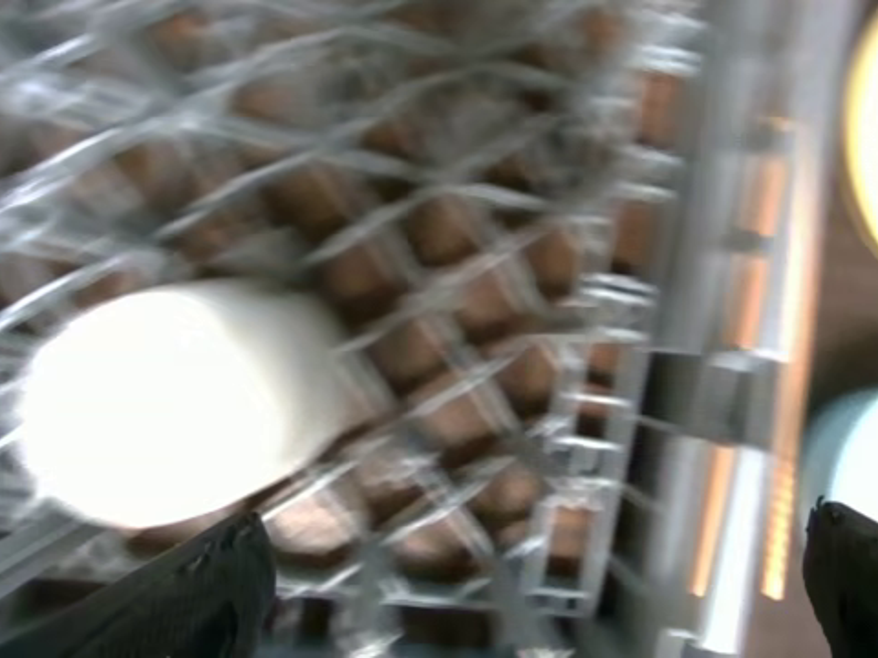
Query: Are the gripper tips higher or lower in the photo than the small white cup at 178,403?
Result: lower
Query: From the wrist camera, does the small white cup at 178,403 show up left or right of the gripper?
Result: left
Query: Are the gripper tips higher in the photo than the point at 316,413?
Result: no
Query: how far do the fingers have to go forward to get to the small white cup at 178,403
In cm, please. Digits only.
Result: 5.2
